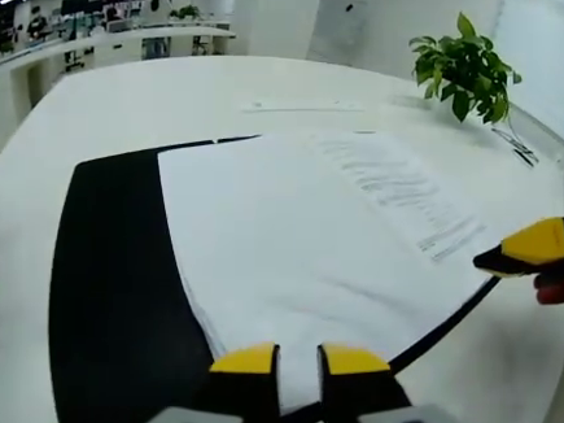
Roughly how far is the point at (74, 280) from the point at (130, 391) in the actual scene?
9.6cm

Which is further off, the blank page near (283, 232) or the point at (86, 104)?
the point at (86, 104)

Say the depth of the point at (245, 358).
9.7cm

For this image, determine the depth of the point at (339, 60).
299.3cm

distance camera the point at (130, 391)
11.3cm

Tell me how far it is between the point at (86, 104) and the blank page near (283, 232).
50.5cm

